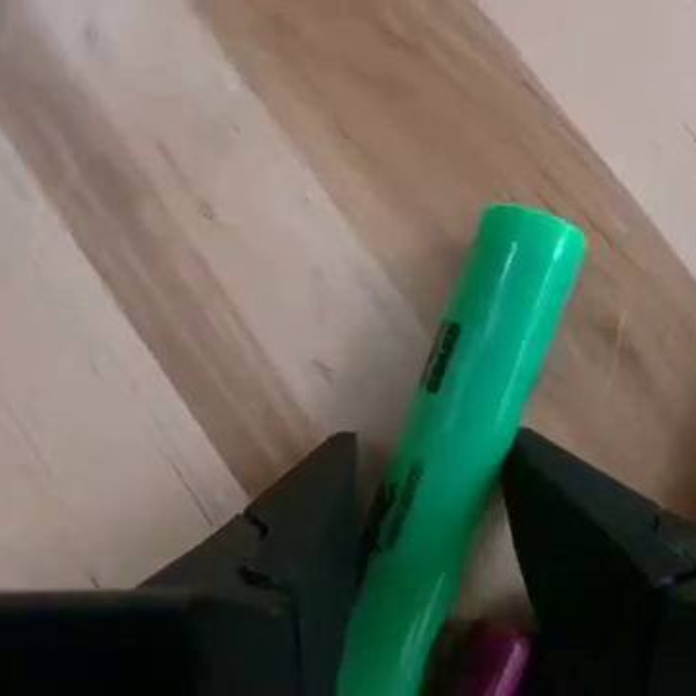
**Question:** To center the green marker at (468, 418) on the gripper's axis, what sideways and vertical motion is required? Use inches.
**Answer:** 0.1 inches to the right and 0.7 inches up in the gripper's frame.

